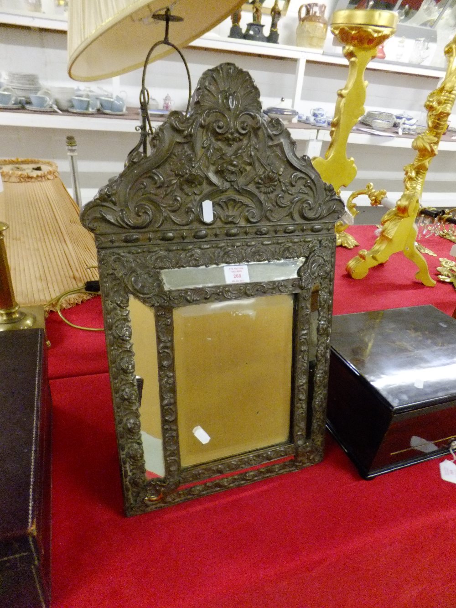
Q: Depth-wise, the surface at [372, 354] or the pottery jug at [312, 26]: which comes first?
A: surface at [372, 354]
Q: Need depth of the bevelled mirror glass at [215, 297] from the camera. In metres, please. Number only.
A: 0.638
Q: how far away is the surface at [7, 420] from the camera in this shot
In metres, please. Number only.
A: 0.615
Q: Are the camera and the gold gilded stand at [352, 95] separated by more than 0.55 metres? Yes or no?
A: yes
Q: For this image, is the camera closer to the surface at [104, 251] or not, when compared with the surface at [258, 426]? Yes or no?
A: yes
Q: What's the length of the vector from the pottery jug at [312, 26] to the bevelled mirror glass at [215, 297] (metres)? Number only.
A: 1.594
Q: How far is the surface at [7, 420] located from the gold gilded stand at [352, 95] (metres)? Number only.
A: 0.880
